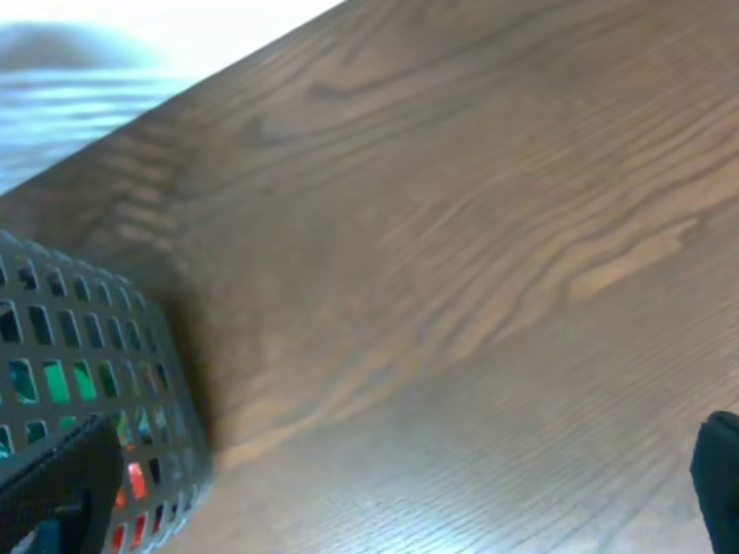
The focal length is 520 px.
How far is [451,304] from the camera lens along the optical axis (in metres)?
0.43

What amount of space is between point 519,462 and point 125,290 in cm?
35.0

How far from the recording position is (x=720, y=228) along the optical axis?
1.247 feet

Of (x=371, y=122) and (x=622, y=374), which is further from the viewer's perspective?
(x=371, y=122)

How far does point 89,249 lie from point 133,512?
0.958 ft

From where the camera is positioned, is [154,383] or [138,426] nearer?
[138,426]

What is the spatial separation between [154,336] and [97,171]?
0.20m

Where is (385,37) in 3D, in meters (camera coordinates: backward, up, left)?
(-0.478, 0.224, -0.016)

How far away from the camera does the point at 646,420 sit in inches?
14.79

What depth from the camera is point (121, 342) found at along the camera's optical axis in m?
0.40

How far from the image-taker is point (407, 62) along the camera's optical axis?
46.8cm

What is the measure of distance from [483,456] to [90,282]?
0.33 m

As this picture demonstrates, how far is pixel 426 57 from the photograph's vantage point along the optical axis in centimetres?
46.4

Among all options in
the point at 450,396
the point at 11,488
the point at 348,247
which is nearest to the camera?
the point at 11,488

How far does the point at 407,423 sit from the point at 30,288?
11.04 inches

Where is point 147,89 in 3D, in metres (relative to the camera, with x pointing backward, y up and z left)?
(-0.510, 0.180, 0.211)

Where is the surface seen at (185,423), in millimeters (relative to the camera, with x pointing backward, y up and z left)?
(-436, -120, 149)

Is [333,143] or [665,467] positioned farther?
[333,143]

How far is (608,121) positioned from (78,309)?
0.43m

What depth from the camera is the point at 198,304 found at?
48.7 centimetres

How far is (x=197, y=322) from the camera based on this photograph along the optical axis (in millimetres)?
485

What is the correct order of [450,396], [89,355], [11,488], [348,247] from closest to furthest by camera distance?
[11,488] < [89,355] < [450,396] < [348,247]

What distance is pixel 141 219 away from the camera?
51.7 cm
